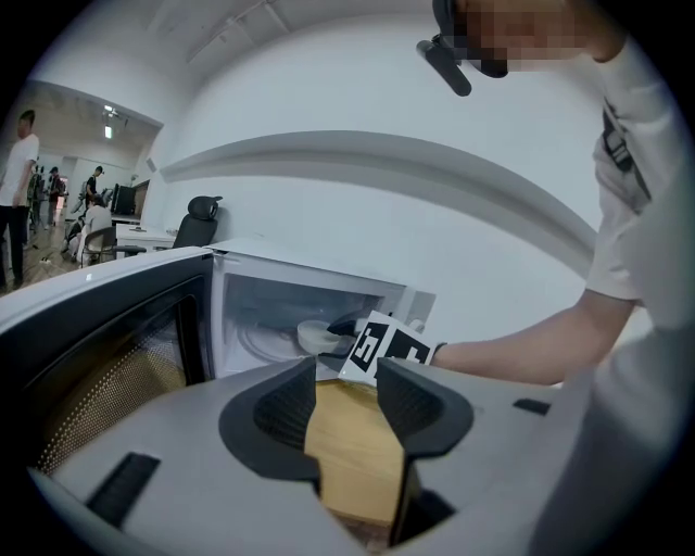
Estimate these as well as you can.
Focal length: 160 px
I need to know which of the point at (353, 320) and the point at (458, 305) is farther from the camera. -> the point at (458, 305)
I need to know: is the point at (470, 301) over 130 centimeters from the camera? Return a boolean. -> false
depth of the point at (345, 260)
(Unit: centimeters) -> 74.6 centimeters
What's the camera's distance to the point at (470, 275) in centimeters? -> 59.8 centimeters
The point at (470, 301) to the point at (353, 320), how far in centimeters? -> 60.4 centimeters
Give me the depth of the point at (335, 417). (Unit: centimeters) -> 25.3 centimeters
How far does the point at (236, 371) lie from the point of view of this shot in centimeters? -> 23.3 centimeters
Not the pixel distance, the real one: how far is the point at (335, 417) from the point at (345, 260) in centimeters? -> 60.3 centimeters
